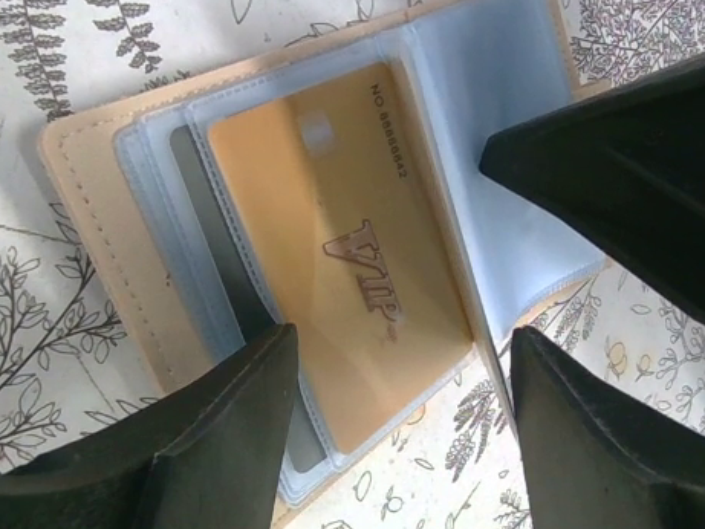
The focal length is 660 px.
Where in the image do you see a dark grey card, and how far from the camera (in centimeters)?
(219,245), 15.5 centimeters

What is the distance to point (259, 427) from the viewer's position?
0.11 m

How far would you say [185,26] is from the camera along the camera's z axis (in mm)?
149

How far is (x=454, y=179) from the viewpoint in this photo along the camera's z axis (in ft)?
0.62

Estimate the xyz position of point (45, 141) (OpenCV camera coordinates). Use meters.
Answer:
(-0.061, -0.025, 0.136)

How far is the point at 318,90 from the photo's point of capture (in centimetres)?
16.5

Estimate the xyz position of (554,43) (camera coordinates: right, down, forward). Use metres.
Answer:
(0.066, -0.072, 0.208)

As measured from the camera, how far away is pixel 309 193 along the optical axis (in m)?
0.17

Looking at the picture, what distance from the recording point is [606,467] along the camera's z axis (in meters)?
0.08

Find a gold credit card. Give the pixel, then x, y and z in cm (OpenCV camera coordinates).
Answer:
(352,237), at (0.1, -0.7, 17.4)

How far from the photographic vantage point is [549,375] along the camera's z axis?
0.11 meters

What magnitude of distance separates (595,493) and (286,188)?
0.347ft

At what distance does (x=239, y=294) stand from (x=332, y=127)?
0.05 m

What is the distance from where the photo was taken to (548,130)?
0.17 metres

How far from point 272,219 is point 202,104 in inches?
1.22

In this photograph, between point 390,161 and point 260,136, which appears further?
point 390,161

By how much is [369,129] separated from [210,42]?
4.5 cm

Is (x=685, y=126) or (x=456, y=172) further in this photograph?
(x=456, y=172)

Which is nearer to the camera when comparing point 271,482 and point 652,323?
point 271,482
